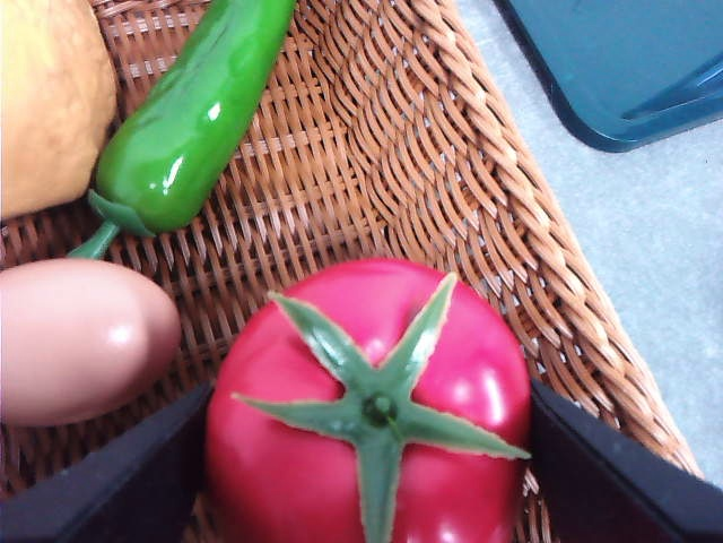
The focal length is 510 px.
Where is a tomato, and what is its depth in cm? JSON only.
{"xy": [285, 485], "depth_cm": 8.9}
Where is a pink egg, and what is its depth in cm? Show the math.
Pixel: (92, 330)
Opposite edges: (90, 260), (90, 416)
Size in the image = 416 - 260 = 156 px
Actual size ≈ 4.1 cm
Depth = focal length × actual size / size in the image = 510 × 4.1 / 156 = 13.4 cm
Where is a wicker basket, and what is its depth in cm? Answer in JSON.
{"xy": [382, 147], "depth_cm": 18.8}
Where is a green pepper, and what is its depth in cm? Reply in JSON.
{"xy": [162, 164], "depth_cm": 15.6}
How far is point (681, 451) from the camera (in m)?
0.127
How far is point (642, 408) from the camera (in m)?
0.128
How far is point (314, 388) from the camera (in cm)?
9.4
